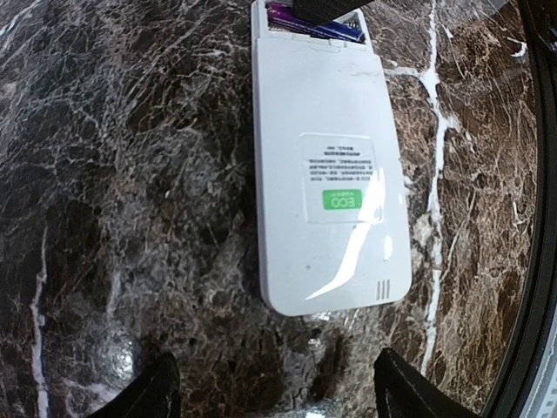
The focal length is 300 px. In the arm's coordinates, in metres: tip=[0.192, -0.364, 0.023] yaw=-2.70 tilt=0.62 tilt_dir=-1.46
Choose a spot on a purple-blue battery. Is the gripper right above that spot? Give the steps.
Purple-blue battery: pixel (281, 15)
Going straight down, the gripper lands at: (271, 358)
Offset right in the picture: about 0.004 m
Offset up in the picture: about 0.139 m
Picture right, in the arm's axes = (cos(yaw), sin(yaw)) = (cos(-2.70), sin(-2.70)) = (-0.904, -0.427)
Picture up, in the arm's axes = (-sin(yaw), cos(yaw)) = (0.427, -0.904)
Move = offset right * picture right + offset up * picture up = 0.004 * (-0.904, -0.427) + 0.139 * (0.427, -0.904) = (0.056, -0.127) m
Target = tip + move = (0.192, -0.364) + (0.056, -0.127) = (0.248, -0.491) m
Length of the move = sqrt(0.056^2 + (-0.127)^2) = 0.139 m
Lined up (within 0.02 m)? 0.139 >= 0.02, so no
